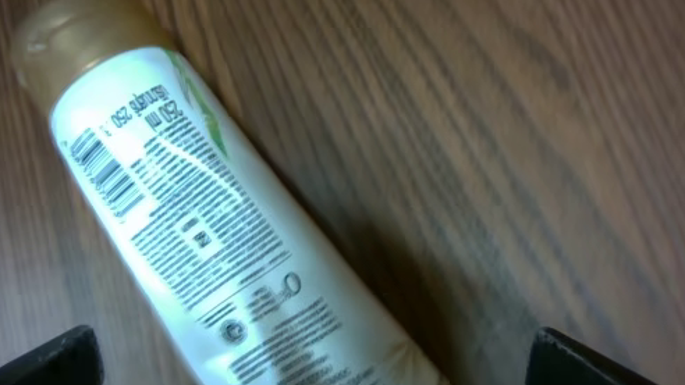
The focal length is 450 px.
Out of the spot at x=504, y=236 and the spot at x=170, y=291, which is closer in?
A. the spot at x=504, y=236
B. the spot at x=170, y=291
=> B
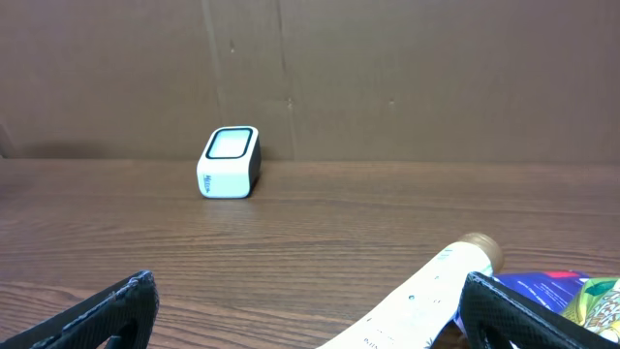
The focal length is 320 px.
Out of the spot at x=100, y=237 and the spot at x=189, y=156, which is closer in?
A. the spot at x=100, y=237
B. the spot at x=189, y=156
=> A
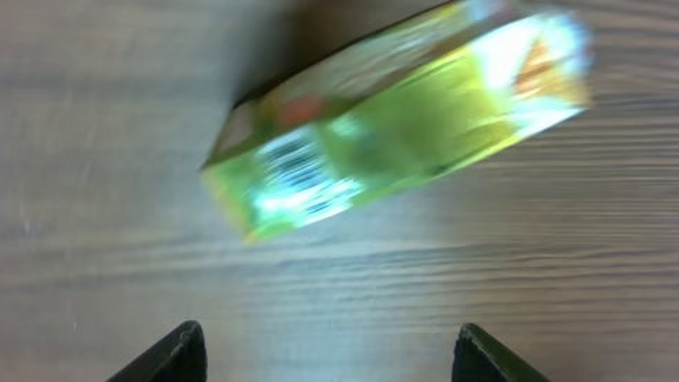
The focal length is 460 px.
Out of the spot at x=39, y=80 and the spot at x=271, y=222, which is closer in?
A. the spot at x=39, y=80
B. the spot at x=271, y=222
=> B
